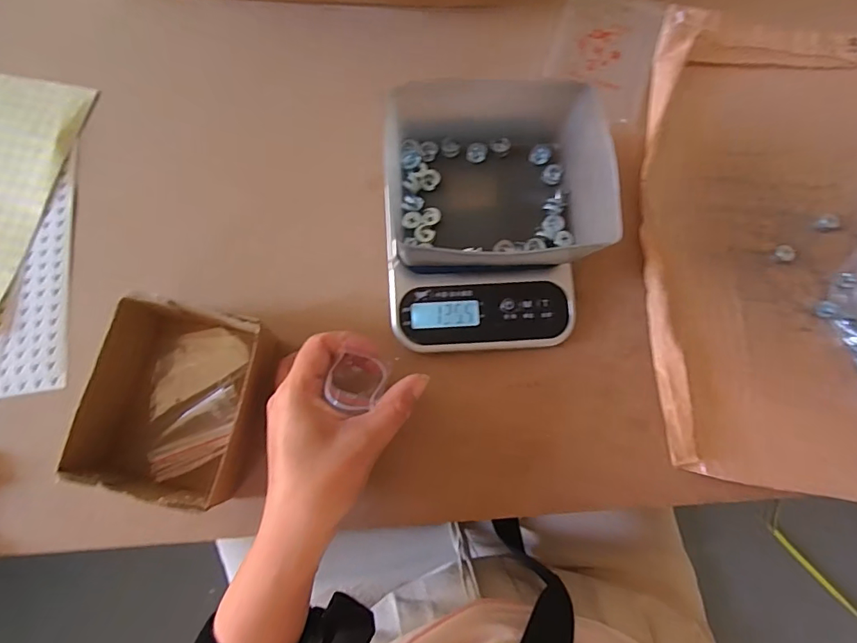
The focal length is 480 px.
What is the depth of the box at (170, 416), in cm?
34.4
